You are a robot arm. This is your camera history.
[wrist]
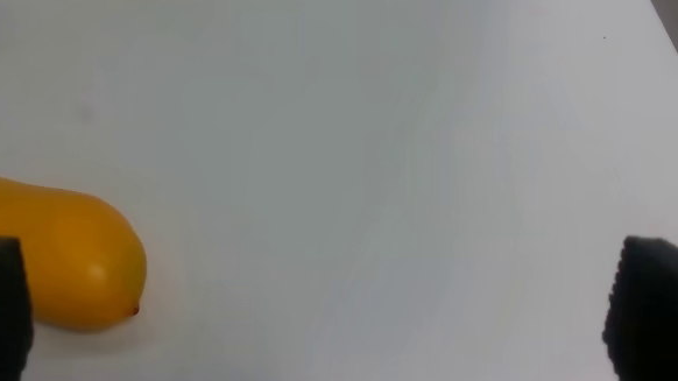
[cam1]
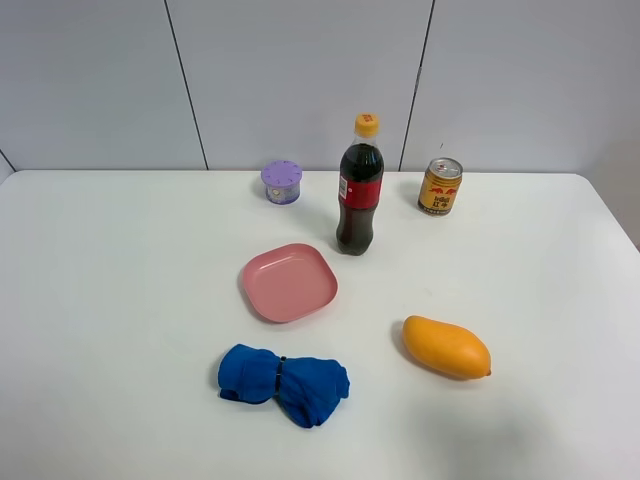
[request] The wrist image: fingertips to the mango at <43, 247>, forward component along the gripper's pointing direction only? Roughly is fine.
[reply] 0.19 m
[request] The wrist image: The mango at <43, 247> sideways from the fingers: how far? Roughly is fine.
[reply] left 0.12 m
